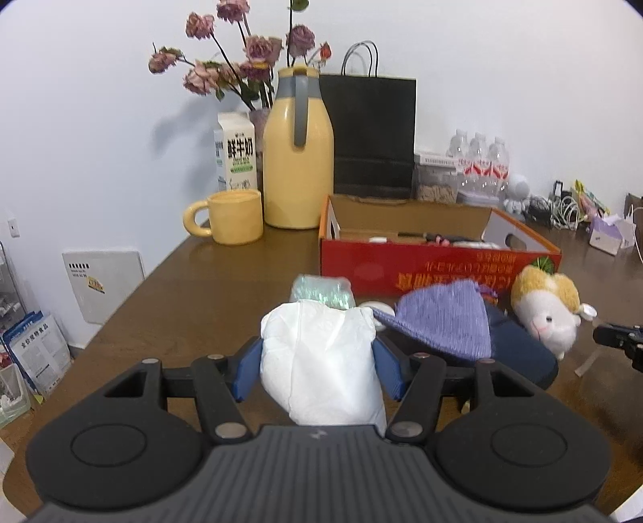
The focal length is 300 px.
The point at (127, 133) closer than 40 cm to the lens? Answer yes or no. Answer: No
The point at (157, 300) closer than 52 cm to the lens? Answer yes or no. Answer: Yes
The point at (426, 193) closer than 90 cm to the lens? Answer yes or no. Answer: Yes
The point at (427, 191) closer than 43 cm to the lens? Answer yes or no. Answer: No
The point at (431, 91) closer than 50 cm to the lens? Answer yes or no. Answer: No
